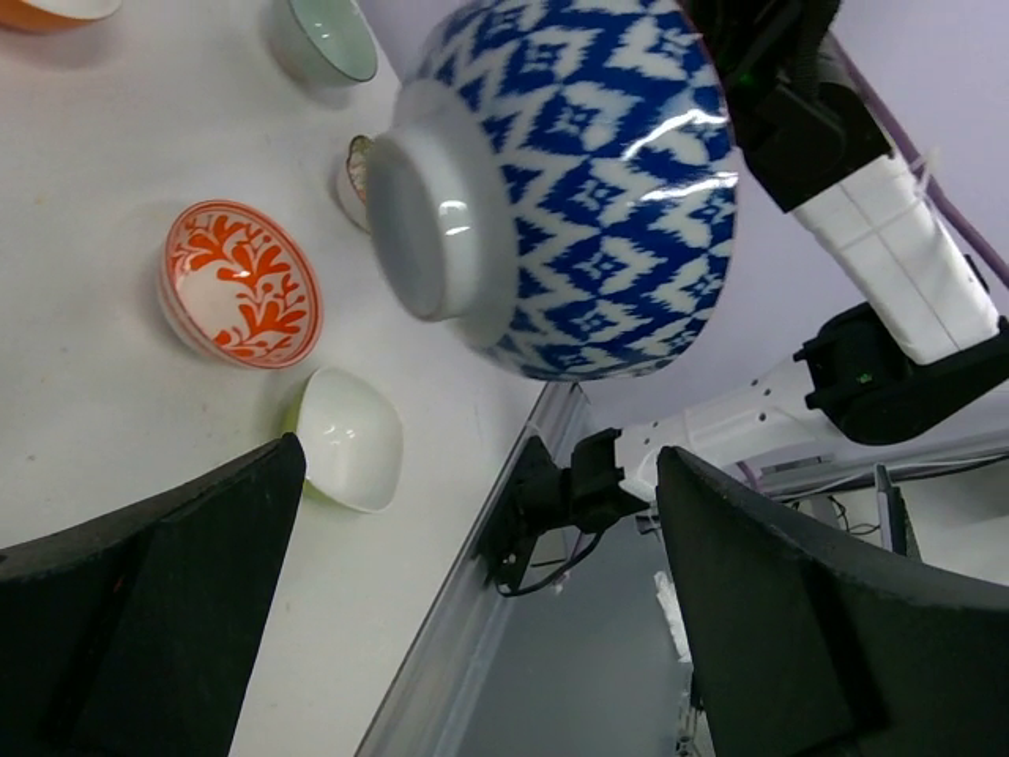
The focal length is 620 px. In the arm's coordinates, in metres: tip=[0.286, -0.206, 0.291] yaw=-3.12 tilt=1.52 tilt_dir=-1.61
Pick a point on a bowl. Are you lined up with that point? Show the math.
Bowl: pixel (240, 298)
Going straight down, the gripper lands at: (4, 616)
Gap right in the image ~ 0.047 m
Gap up in the image ~ 0.226 m
Image right, in the arm's axes = (cos(yaw), sin(yaw)) = (cos(-3.12), sin(-3.12)) = (-1.000, -0.022)
Image up, in the arm's axes = (-sin(yaw), cos(yaw)) = (0.022, -1.000)
Move = gap right * image right + gap up * image up = 0.047 * (-1.000, -0.022) + 0.226 * (0.022, -1.000) = (-0.042, -0.227) m
Target = tip + move = (0.286, -0.206) + (-0.042, -0.227) = (0.244, -0.433) m
Distance to move = sqrt((-0.042)**2 + (-0.227)**2) = 0.231 m
Lined up (within 0.02 m)? 0.231 >= 0.02, so no
